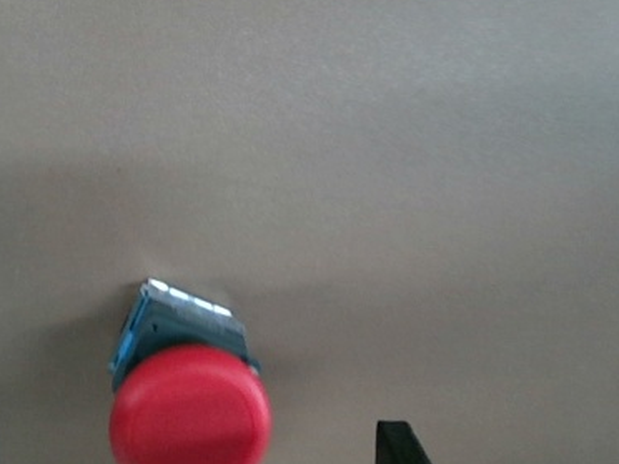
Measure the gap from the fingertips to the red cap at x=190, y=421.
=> 1.1 cm
